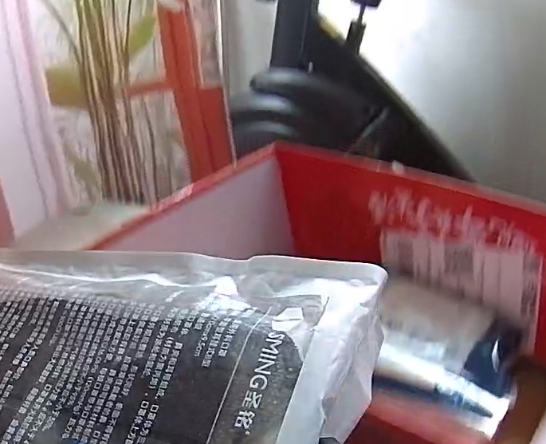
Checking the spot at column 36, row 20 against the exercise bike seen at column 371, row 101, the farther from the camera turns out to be the exercise bike seen at column 371, row 101.
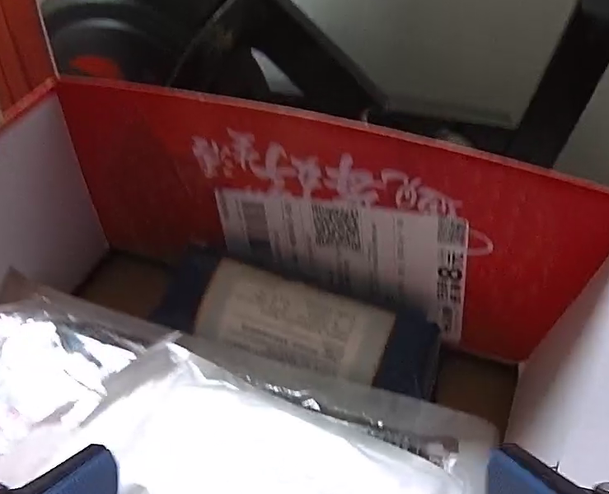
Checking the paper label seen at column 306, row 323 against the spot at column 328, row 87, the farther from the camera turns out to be the spot at column 328, row 87.
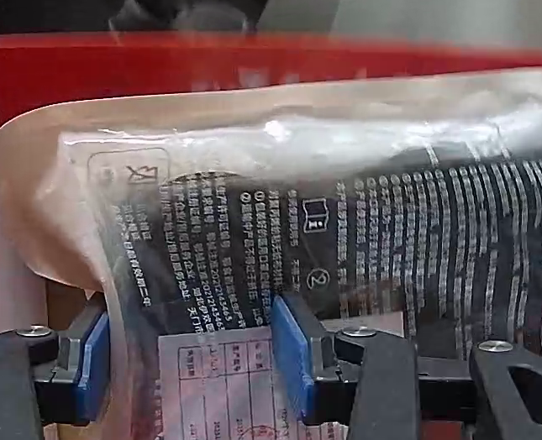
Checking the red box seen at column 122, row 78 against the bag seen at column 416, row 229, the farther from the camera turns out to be the red box.
